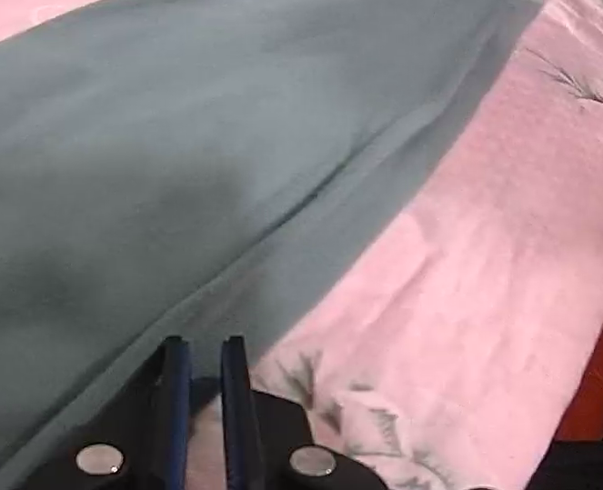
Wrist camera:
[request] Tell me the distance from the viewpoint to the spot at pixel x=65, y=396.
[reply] Depth: 12.1 cm.
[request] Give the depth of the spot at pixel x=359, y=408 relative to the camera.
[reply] It's about 14.3 cm away.
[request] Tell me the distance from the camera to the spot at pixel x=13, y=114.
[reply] Its depth is about 14.9 cm.
